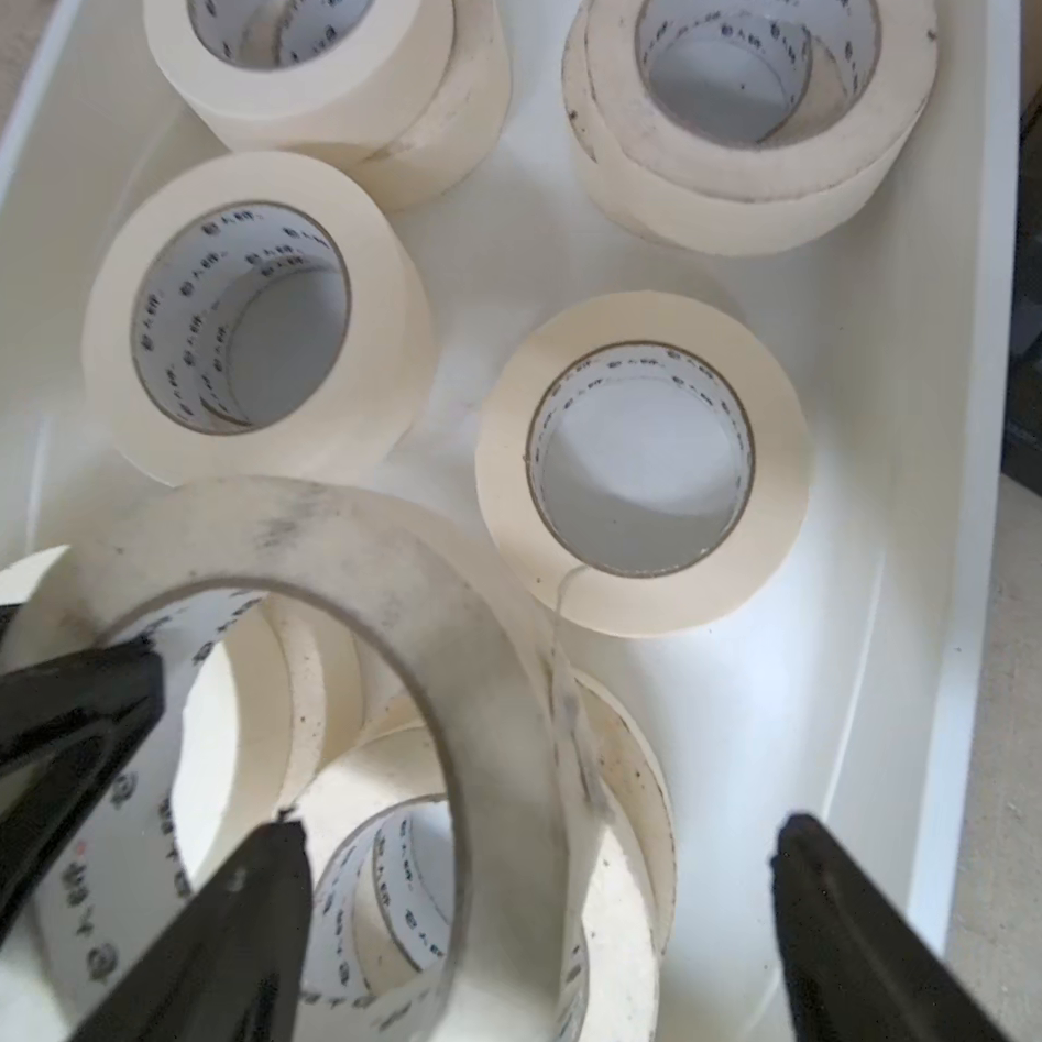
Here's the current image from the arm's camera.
Does the art tape roll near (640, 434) have a width larger than 30 cm? (Y/N)

N

For reaching the art tape roll, does the shallow white plastic storage box near (810, 704) go up or down in the picture?

Up

in this photo, which way does the art tape roll have to slide to end up at the shallow white plastic storage box near (810, 704): right or left?

Right

